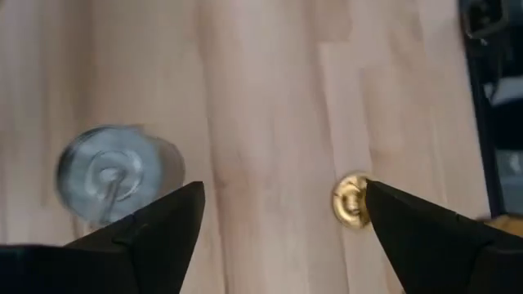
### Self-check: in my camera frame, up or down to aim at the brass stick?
Down

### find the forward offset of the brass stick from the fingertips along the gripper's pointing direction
16.7 cm

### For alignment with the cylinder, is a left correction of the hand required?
Yes

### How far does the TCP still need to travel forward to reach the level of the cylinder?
8.0 cm

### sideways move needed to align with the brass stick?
8.9 cm right

